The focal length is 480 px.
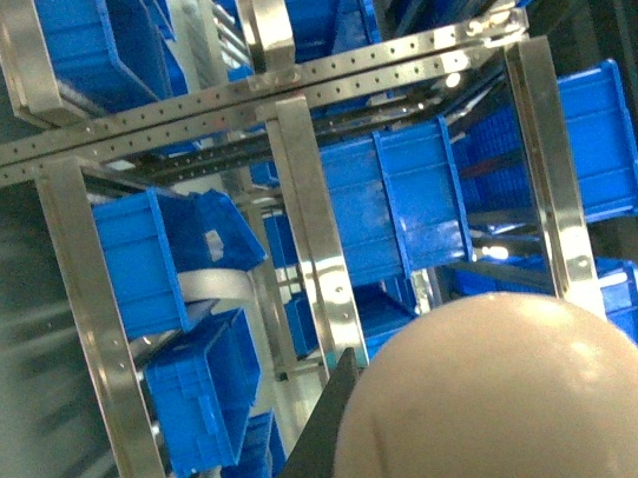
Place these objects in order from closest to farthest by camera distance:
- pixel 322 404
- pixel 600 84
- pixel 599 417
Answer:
pixel 599 417, pixel 322 404, pixel 600 84

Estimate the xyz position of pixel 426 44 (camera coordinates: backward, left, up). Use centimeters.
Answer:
(-114.6, -26.0, 47.3)

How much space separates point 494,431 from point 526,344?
1.5cm

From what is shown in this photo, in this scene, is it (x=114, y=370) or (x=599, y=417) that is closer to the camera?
(x=599, y=417)

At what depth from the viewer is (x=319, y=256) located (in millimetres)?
1073

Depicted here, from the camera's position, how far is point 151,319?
1140 mm

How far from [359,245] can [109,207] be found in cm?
57.8

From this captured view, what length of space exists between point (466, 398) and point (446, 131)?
107.9 centimetres

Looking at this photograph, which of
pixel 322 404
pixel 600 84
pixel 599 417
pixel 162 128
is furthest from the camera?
pixel 162 128

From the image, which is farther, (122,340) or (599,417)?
(122,340)

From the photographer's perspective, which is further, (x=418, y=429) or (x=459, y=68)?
(x=459, y=68)

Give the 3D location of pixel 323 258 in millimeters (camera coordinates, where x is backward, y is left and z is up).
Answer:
(-1072, -11, -44)

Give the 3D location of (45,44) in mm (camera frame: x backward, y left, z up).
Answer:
(-1123, 616, 441)

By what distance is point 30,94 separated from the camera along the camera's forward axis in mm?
1125

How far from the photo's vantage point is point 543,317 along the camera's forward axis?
0.235 ft

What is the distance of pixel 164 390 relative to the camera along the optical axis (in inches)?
48.95

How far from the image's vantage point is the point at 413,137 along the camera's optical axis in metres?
1.091

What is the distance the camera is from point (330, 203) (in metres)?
1.074

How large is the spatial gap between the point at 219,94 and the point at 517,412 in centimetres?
122.8

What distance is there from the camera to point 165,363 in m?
1.259

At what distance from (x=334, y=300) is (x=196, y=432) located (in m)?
0.541

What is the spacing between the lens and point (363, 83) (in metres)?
1.176
